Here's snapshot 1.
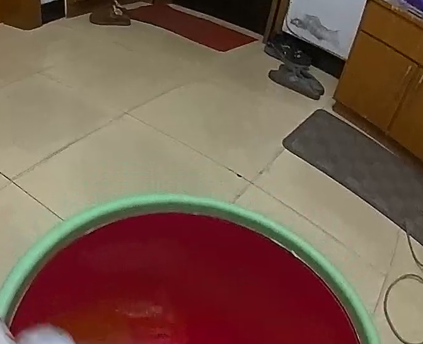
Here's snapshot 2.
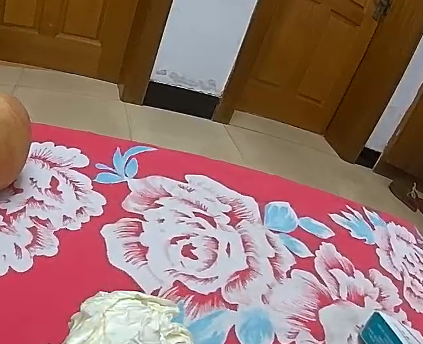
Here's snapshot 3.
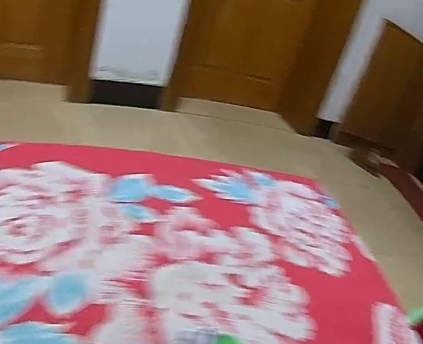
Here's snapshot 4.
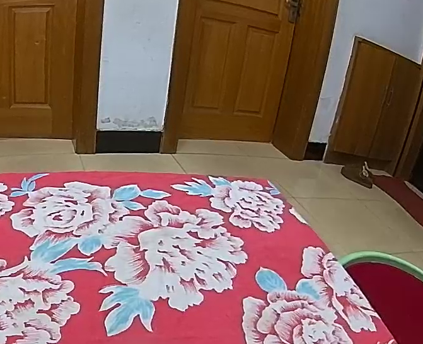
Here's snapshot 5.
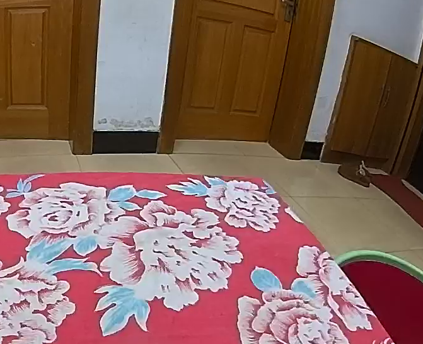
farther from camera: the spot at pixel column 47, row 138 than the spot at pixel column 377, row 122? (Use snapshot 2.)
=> No.
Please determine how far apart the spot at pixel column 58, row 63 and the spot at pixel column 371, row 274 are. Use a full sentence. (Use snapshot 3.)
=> The 3D distance between the spot at pixel column 58, row 63 and the spot at pixel column 371, row 274 comes to 179cm.
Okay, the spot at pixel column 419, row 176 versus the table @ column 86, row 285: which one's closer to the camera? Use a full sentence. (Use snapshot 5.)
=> From the camera's viewpoint, the closer of the spot at pixel column 419, row 176 and the table @ column 86, row 285 is the table @ column 86, row 285.
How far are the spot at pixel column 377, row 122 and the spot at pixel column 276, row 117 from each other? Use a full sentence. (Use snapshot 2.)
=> Going straight from the spot at pixel column 377, row 122 to the spot at pixel column 276, row 117 covers 61cm.
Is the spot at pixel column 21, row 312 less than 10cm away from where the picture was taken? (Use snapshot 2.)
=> No.
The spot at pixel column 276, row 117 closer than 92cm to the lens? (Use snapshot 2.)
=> No.
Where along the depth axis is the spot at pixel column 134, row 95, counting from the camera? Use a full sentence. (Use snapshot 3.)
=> The camera sees the spot at pixel column 134, row 95 at a depth of 182cm.
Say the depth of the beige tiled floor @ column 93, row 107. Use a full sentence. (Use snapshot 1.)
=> The z-distance from the camera to the beige tiled floor @ column 93, row 107 is 133cm.
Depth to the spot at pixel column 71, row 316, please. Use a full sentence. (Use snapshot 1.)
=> Relative to the camera, the spot at pixel column 71, row 316 sits at a depth of 26cm.
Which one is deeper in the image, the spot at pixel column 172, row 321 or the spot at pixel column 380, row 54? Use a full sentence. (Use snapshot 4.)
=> Looking at the spot at pixel column 380, row 54 and the spot at pixel column 172, row 321, the one further back is the spot at pixel column 380, row 54.
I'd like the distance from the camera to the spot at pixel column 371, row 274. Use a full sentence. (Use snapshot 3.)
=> Looking through the camera, the spot at pixel column 371, row 274 is about 33cm away.
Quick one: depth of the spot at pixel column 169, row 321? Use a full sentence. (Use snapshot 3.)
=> The depth at the spot at pixel column 169, row 321 is 21cm.
